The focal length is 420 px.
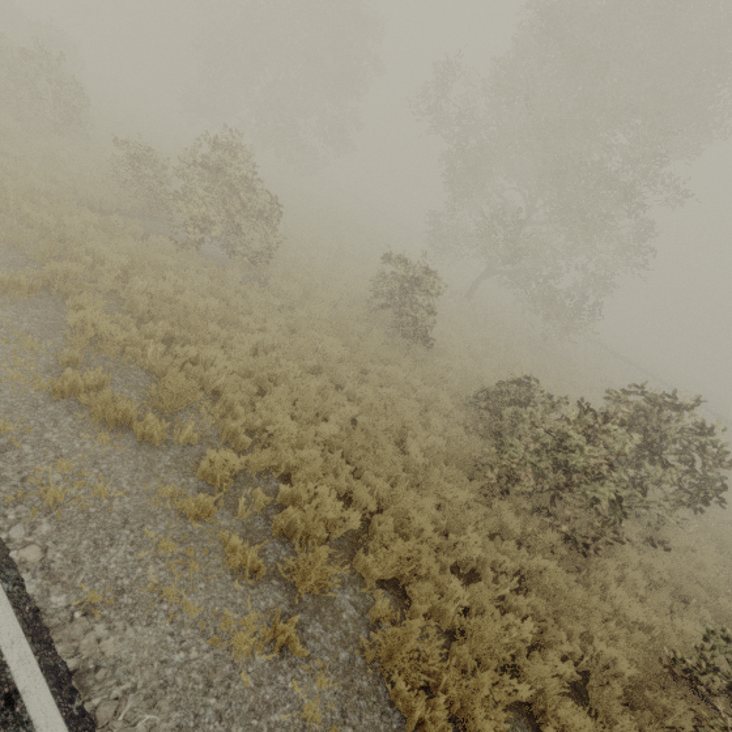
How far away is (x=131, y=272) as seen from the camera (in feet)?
32.0

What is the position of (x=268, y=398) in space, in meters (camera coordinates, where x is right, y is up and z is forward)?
(-1.92, -0.62, 8.07)

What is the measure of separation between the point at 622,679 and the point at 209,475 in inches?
265

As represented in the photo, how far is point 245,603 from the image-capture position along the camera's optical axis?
4679 millimetres

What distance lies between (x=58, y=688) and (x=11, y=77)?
20432 mm

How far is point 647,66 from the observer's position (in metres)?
18.6

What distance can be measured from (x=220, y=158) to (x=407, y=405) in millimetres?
9162

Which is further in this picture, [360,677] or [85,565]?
[360,677]

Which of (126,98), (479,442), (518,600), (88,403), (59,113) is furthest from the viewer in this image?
(126,98)

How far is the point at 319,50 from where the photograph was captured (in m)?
29.1

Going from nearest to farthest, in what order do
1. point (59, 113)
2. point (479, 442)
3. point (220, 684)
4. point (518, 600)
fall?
point (220, 684), point (518, 600), point (479, 442), point (59, 113)

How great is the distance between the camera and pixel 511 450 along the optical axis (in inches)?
329

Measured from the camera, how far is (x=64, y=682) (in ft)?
10.9

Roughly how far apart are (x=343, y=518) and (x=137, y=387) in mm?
3986

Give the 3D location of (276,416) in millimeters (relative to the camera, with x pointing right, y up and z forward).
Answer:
(-1650, -919, 7563)

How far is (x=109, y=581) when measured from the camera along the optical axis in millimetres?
4185

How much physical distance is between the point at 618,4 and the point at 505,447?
18.9 meters

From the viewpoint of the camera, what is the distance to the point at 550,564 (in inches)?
292

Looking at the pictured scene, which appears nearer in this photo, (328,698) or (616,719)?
(328,698)

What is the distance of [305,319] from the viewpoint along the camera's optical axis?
11.8 metres

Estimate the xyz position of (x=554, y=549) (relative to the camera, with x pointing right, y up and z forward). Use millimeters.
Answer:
(3605, -3527, 8208)

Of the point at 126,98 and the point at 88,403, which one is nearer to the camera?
the point at 88,403
